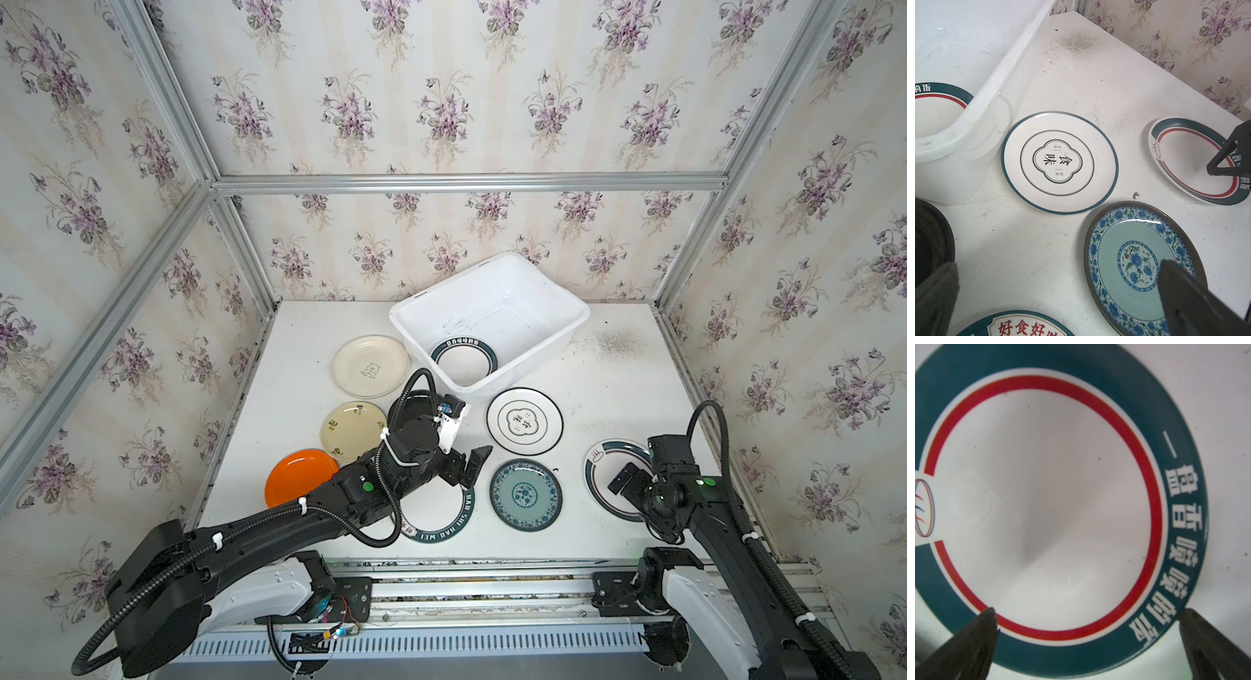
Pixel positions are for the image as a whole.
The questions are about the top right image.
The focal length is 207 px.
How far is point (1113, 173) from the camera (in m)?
0.32
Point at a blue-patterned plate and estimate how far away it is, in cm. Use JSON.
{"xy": [1129, 261], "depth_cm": 26.0}
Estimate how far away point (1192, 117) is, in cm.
45.6
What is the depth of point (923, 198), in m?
0.25
